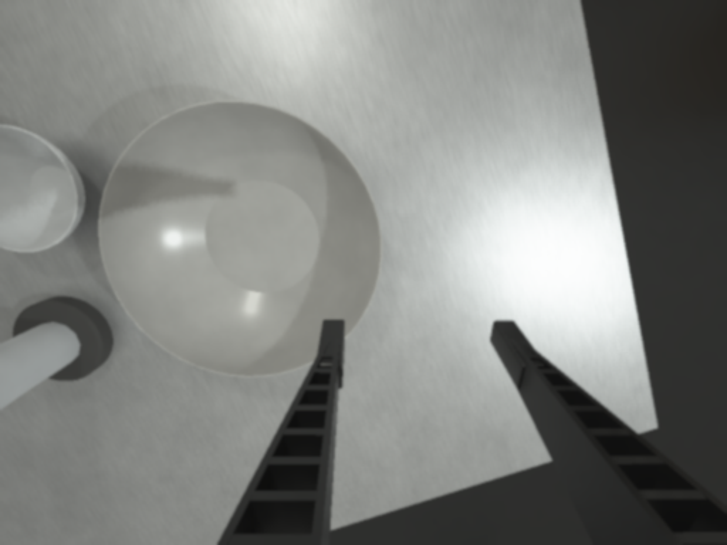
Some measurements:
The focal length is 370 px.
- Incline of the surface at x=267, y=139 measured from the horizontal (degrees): 42
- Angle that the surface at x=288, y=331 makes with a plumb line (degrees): 48
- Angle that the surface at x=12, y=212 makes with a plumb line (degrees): 40
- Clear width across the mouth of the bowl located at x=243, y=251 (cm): 23.1
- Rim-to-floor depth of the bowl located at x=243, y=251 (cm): 6.8
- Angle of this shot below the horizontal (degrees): 76
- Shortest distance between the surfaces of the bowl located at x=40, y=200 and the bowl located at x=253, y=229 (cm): 3.6
